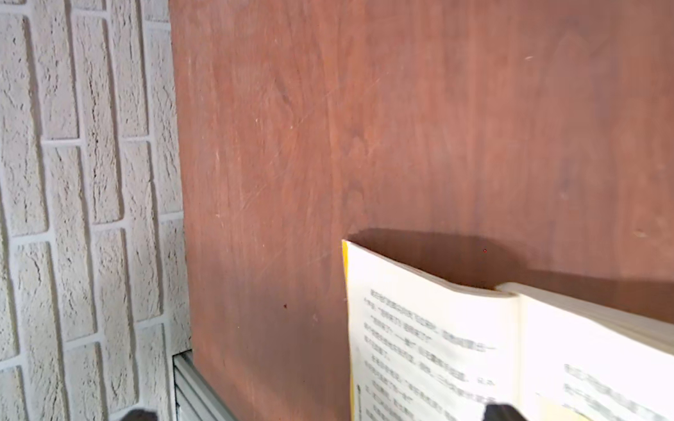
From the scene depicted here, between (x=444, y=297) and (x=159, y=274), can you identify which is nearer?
(x=444, y=297)

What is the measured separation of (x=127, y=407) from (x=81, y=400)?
68mm

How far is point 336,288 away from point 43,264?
46.1 cm

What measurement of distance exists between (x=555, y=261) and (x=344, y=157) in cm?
15.5

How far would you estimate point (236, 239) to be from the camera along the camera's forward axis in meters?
0.469

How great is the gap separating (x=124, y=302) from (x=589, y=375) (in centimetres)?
62.5

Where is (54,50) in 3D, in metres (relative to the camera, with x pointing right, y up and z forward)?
(-0.375, 0.199, 0.550)

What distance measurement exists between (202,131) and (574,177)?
0.427m

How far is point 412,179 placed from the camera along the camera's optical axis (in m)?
0.259

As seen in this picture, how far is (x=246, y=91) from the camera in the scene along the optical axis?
41.4 cm

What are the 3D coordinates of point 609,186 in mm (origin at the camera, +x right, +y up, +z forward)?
(109, 10, 177)

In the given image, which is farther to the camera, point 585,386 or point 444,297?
point 444,297

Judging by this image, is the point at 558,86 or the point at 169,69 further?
the point at 169,69

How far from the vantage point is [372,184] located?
0.286 m

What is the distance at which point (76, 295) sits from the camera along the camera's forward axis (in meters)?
0.602

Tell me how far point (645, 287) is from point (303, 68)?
256mm

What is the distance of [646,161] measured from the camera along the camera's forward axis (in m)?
0.166

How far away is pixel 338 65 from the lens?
301mm

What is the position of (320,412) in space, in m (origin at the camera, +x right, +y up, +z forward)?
(-0.015, -0.158, 0.371)

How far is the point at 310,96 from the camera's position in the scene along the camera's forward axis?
33.1 centimetres

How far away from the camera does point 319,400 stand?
0.371m

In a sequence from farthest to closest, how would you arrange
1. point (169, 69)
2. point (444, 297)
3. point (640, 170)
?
point (169, 69)
point (444, 297)
point (640, 170)

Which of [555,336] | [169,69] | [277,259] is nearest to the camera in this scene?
[555,336]
